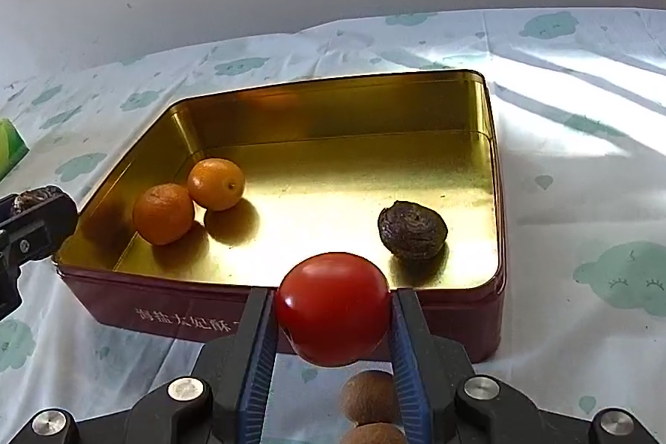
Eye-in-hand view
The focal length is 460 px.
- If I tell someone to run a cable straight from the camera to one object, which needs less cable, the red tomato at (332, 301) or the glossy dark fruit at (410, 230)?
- The red tomato
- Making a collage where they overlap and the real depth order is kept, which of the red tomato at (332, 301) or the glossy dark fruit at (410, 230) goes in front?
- The red tomato
